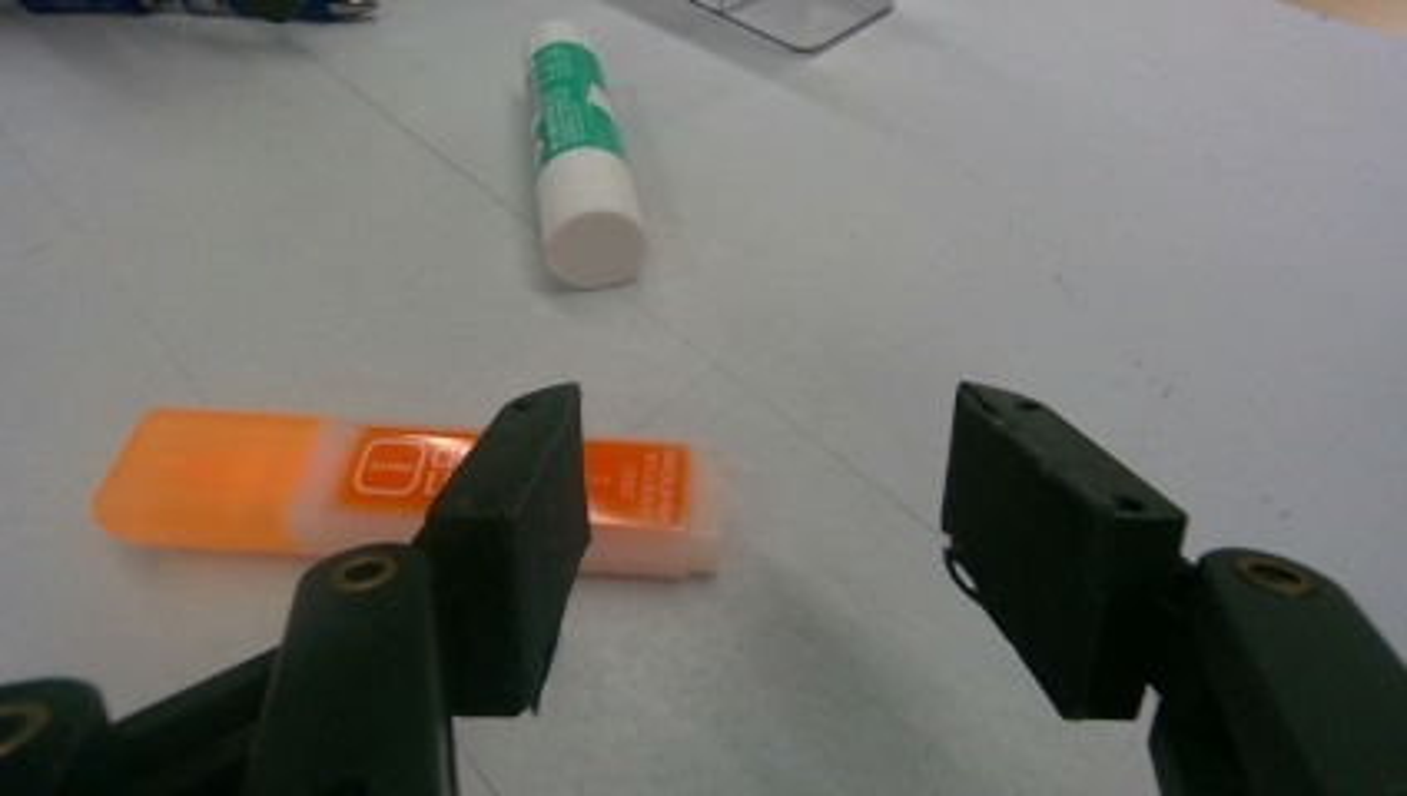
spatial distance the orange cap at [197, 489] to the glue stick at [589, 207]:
99 mm
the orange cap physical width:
36 mm
